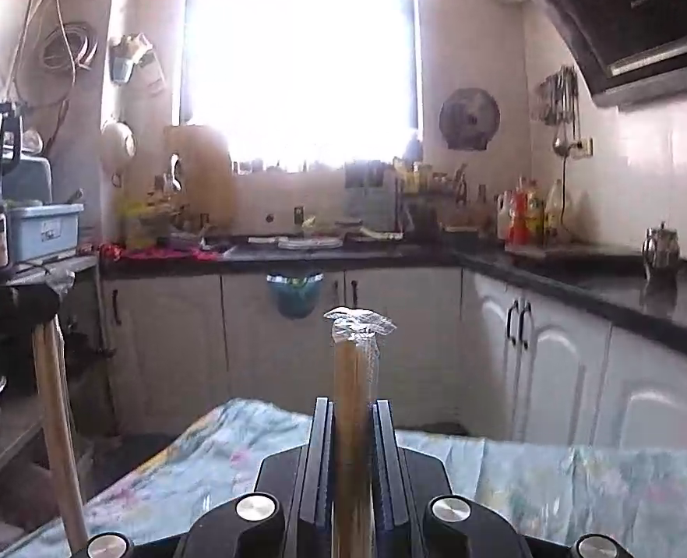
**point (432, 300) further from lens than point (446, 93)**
No.

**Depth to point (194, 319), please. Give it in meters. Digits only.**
1.54

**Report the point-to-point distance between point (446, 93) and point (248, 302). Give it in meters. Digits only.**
1.33

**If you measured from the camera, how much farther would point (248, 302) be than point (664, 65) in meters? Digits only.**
0.48

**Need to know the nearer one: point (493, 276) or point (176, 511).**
point (176, 511)

